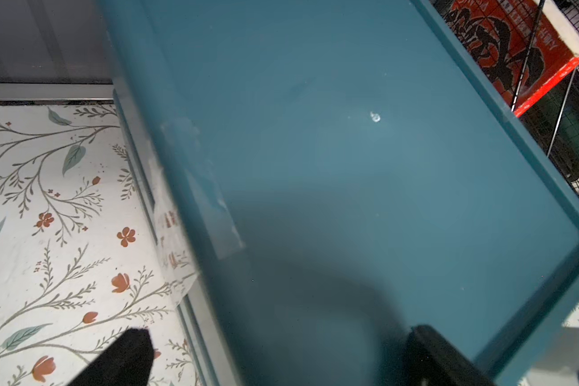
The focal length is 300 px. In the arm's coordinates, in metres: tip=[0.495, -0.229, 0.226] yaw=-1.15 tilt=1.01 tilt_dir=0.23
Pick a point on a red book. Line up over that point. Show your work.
Red book: at (492, 11)
Spot straight below the gripper: (273, 341)
Offset right in the image ≈ 0.242 m
Offset up in the image ≈ 0.281 m
Image right, in the arm's axes = (cos(yaw), sin(yaw)) = (cos(-1.15), sin(-1.15)) = (0.408, -0.913)
Image up, in the arm's axes = (-sin(yaw), cos(yaw)) = (0.913, 0.408)
Move = offset right × image right + offset up × image up = 0.242 × (0.408, -0.913) + 0.281 × (0.913, 0.408) = (0.355, -0.106) m
New position = tip + move = (0.495, -0.229) + (0.355, -0.106) = (0.850, -0.335) m
Distance to move = √(0.355² + (-0.106)²) = 0.370 m
Lined up before moving (within 0.02 m)? 0.370 ≥ 0.02, so no
